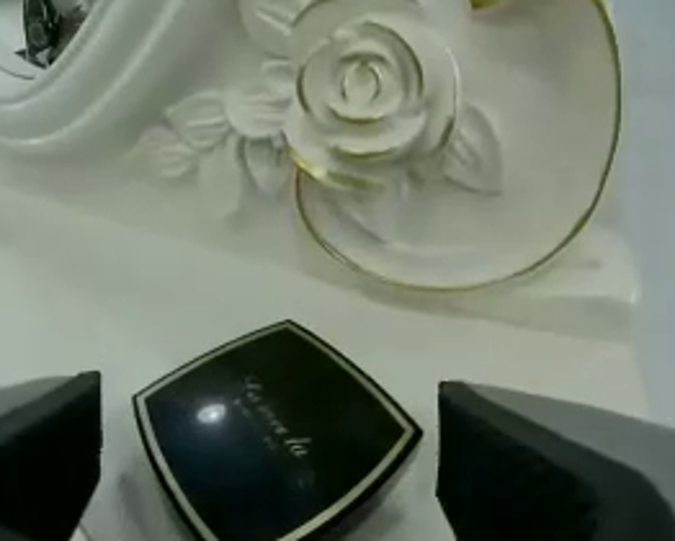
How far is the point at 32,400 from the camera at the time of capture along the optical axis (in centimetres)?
5.9

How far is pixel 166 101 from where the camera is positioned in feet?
0.501

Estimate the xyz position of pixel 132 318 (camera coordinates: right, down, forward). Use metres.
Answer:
(-0.090, 0.024, 0.160)

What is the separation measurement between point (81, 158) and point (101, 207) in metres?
0.033

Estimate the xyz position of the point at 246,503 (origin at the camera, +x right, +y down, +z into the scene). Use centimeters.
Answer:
(-2.0, 5.8, 8.9)

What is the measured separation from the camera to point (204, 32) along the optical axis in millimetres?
127

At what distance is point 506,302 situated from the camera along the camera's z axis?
0.146m

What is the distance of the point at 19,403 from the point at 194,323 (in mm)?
105

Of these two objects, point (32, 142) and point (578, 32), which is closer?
point (578, 32)

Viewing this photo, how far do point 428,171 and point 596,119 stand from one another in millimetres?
54

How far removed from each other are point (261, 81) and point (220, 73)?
0.021 meters

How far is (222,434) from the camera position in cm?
10.8

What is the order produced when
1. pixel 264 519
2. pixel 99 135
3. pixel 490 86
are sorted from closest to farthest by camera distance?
pixel 264 519 → pixel 490 86 → pixel 99 135

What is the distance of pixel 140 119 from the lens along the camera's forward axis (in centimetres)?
16.2

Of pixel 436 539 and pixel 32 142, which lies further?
pixel 32 142

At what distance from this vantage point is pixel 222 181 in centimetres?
16.6

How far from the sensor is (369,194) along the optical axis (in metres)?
0.140

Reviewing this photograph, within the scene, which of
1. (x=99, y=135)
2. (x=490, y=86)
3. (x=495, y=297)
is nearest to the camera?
(x=490, y=86)

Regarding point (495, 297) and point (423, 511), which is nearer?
point (423, 511)

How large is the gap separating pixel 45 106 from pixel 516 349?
0.270 m

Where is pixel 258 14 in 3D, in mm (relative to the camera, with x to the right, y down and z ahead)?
(-26, -91, 118)

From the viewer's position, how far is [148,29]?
128mm

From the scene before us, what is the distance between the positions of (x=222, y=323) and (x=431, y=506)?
103 millimetres
